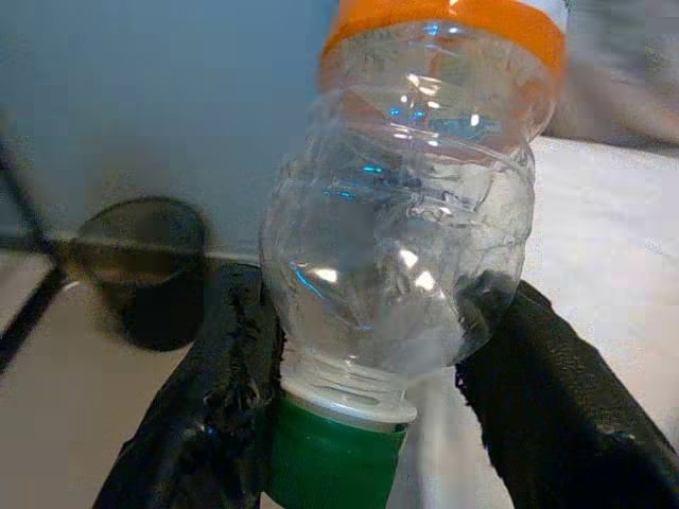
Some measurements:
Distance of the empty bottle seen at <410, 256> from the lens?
7.0 cm
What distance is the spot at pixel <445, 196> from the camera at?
7.2 cm
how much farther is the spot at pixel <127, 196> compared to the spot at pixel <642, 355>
60.6 cm
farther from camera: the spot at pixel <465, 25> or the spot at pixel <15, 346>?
the spot at pixel <15, 346>
